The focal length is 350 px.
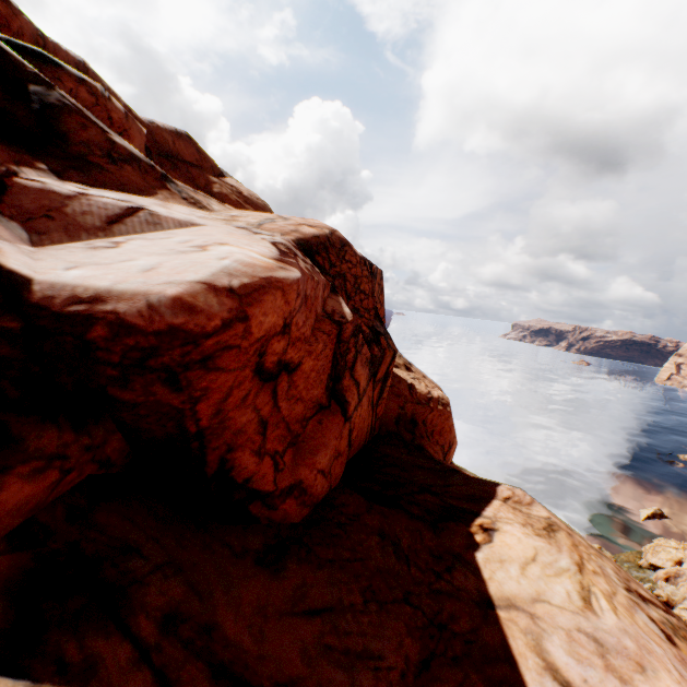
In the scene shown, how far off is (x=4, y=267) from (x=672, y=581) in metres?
42.7

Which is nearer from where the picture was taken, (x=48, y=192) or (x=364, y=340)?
(x=48, y=192)

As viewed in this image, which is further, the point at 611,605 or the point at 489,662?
the point at 611,605

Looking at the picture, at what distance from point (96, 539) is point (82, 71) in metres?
21.6

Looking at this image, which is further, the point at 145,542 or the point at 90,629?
the point at 145,542

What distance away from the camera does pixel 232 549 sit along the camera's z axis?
6616 mm

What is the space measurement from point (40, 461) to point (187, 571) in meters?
2.83

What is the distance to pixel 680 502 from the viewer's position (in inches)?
1685

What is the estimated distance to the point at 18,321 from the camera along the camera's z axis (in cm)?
539

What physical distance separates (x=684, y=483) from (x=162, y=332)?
68470mm

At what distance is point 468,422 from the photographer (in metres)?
64.0

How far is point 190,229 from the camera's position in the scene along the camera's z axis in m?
9.51

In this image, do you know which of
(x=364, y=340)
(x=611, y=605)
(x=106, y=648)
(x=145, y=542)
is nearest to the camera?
(x=106, y=648)

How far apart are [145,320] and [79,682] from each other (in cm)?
425

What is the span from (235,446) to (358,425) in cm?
505

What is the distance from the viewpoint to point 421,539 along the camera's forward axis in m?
8.31

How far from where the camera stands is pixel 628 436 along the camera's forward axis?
65168mm

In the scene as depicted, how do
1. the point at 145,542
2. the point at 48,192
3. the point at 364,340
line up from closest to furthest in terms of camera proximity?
the point at 145,542 → the point at 48,192 → the point at 364,340

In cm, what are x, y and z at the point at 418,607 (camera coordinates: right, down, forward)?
(144, 505, 670)

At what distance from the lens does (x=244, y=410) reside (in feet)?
23.1

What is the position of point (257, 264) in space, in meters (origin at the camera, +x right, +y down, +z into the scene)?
(-1.70, -1.55, 6.88)

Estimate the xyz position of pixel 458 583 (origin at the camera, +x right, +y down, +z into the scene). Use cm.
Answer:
(237, 497, 724)

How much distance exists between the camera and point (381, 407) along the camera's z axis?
15.0 m
